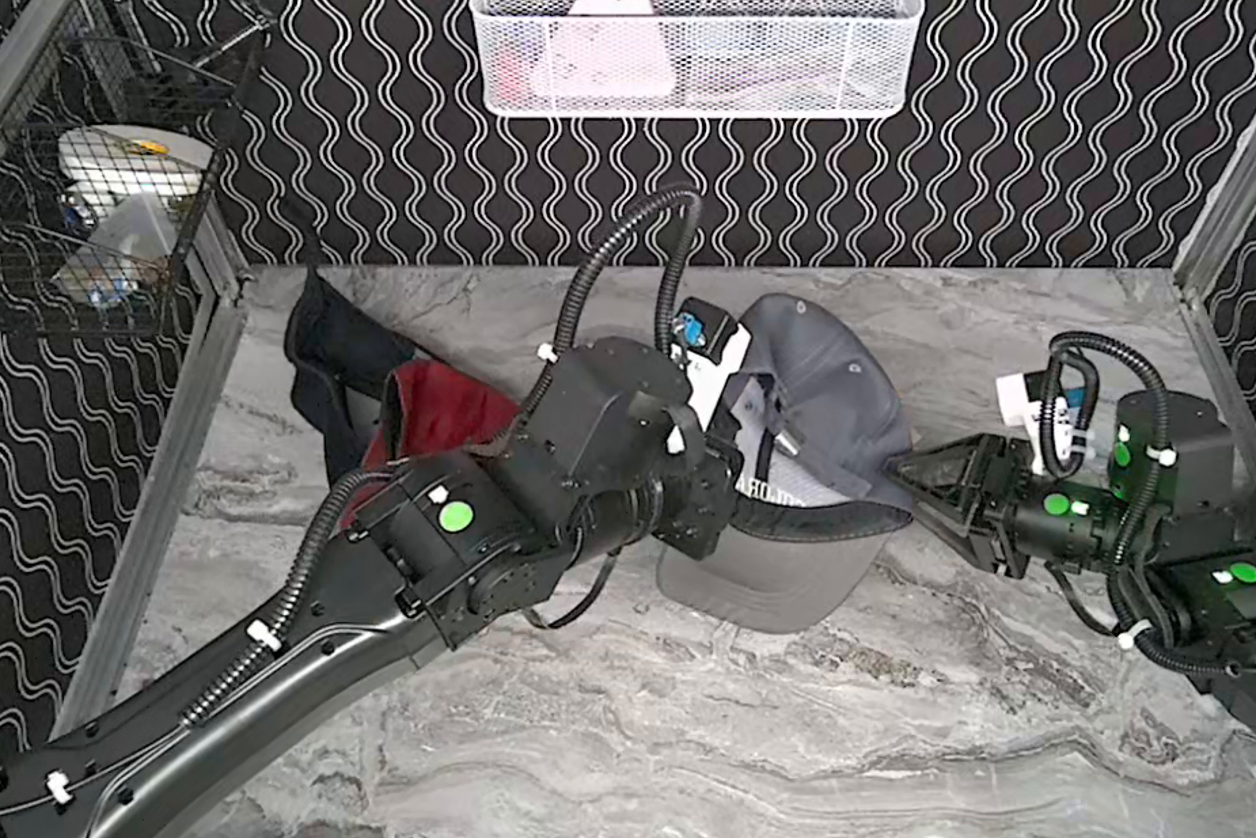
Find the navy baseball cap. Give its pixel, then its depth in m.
(341, 353), 1.073 m
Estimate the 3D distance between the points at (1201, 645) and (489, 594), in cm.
40.3
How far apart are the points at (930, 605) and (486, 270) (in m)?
0.655
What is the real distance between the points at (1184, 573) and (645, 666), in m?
0.486
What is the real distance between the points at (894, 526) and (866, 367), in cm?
11.7
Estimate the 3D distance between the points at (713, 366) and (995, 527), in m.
0.233
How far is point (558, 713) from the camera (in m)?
0.898
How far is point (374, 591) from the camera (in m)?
0.450
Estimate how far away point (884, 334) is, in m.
1.180
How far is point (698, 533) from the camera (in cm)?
60.6
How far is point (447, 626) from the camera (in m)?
0.466
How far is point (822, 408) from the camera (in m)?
0.754
